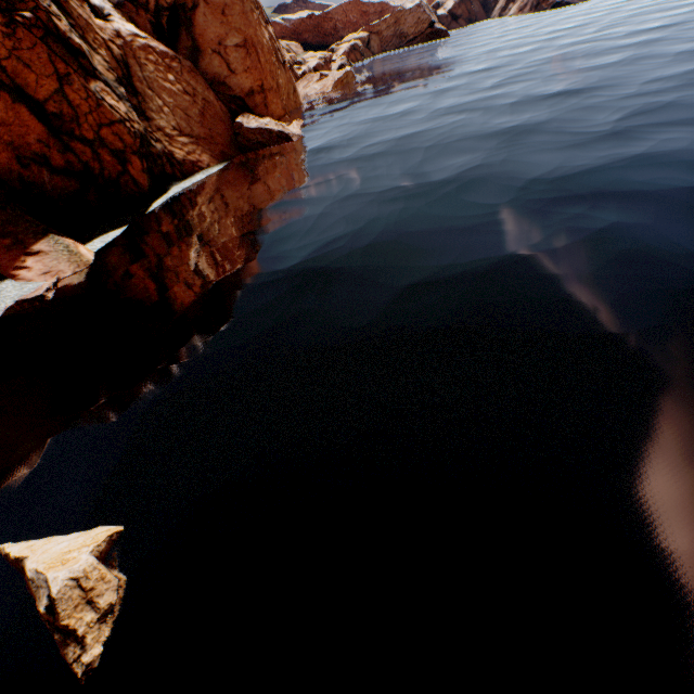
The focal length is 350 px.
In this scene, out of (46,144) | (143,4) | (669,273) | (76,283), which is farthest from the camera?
(143,4)

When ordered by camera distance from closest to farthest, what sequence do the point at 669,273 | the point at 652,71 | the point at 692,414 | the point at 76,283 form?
the point at 692,414
the point at 669,273
the point at 76,283
the point at 652,71

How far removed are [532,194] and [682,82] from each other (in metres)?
19.2

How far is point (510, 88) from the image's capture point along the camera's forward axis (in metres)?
31.9

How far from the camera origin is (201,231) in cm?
2031

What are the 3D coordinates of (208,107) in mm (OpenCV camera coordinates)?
(-12875, -22265, 32312)

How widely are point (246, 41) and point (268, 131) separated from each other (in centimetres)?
1285

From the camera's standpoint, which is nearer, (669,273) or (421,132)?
(669,273)

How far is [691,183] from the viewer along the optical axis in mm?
13555

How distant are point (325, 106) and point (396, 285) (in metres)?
43.0

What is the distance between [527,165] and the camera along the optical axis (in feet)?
59.2

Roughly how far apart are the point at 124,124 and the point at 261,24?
2484cm

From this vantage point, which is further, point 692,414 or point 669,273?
point 669,273

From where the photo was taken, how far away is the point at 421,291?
11.9 metres

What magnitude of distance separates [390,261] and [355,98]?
141ft

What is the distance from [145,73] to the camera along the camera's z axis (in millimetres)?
28531

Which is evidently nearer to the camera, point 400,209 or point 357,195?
point 400,209

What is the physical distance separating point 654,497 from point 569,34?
6958 centimetres

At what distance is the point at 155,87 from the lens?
29.0m

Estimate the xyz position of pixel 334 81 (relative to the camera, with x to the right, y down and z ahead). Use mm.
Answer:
(-1990, -42310, 55375)

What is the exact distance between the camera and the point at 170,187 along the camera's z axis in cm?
2853

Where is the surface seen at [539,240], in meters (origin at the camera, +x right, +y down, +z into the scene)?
(7.08, -3.93, 12.77)

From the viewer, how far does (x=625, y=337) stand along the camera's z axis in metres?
8.80
